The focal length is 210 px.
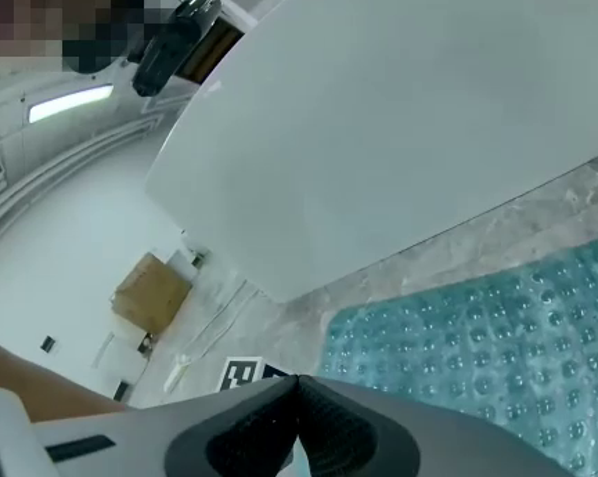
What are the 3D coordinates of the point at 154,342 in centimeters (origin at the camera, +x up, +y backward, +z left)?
(-116.6, -198.6, 173.9)

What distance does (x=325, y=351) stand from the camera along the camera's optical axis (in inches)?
17.30

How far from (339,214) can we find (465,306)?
1.057ft

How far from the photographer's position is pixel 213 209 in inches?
20.72

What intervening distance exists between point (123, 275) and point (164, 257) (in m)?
0.675

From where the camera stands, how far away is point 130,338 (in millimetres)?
2092

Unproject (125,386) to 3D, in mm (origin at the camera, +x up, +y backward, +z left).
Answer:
(-1728, -1729, 2201)

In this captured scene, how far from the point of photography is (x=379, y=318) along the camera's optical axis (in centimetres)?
41.0

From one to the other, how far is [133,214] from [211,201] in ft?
11.374

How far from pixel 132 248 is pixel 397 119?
3610 mm

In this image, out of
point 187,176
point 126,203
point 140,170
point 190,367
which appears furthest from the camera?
point 140,170

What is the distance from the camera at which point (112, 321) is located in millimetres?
2027

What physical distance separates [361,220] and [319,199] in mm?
111

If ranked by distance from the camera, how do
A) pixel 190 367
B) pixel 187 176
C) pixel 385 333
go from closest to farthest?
pixel 385 333, pixel 187 176, pixel 190 367

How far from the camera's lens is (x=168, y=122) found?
13.801 ft

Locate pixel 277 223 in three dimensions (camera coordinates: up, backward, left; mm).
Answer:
(38, -524, 53)

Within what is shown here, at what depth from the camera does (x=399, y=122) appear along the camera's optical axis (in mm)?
350

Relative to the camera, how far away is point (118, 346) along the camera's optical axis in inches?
57.78

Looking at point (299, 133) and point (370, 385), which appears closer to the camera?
point (370, 385)

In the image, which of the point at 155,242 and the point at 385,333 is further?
the point at 155,242

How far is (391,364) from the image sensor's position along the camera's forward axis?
320 mm

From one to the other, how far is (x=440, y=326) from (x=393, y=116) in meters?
0.389
